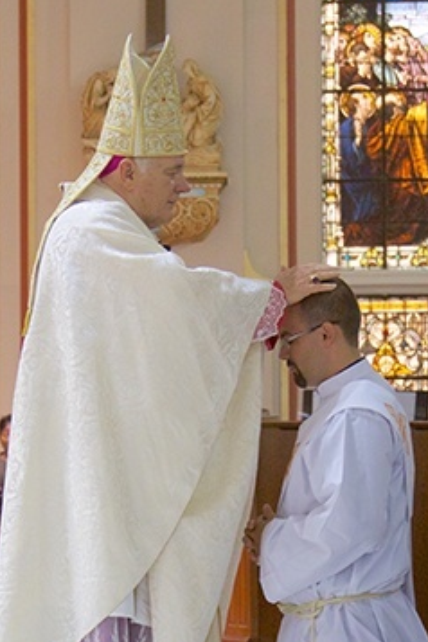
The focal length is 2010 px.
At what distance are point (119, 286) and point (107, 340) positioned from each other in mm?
140

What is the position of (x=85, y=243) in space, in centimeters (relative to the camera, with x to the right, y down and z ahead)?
(-33, -20, 515)

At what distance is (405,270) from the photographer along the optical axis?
14.1 meters

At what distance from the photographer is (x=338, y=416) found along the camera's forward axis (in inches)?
202

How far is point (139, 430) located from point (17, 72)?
926 cm

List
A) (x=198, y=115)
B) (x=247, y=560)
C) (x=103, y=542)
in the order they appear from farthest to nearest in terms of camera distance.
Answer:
1. (x=198, y=115)
2. (x=247, y=560)
3. (x=103, y=542)

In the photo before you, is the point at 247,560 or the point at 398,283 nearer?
the point at 247,560

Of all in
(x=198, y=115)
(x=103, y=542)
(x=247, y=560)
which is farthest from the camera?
(x=198, y=115)

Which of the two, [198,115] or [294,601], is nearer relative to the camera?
[294,601]

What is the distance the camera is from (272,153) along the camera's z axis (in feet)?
45.8

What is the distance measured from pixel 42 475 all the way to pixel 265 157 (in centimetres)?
897

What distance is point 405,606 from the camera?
203 inches

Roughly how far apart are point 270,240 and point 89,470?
348 inches

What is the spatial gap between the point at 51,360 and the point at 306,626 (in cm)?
94

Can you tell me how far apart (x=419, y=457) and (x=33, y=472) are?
522 centimetres

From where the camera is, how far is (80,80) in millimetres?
13643

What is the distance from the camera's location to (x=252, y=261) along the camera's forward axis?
13682mm

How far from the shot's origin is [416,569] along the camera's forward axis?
9928 millimetres

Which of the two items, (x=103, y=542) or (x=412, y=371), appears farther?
(x=412, y=371)

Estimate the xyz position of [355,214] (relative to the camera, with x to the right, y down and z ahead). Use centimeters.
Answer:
(99, -74, 1421)

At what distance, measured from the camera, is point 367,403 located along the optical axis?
514cm

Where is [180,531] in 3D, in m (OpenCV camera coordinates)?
(-0.08, 0.53, 5.06)

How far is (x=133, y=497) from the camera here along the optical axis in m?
5.06
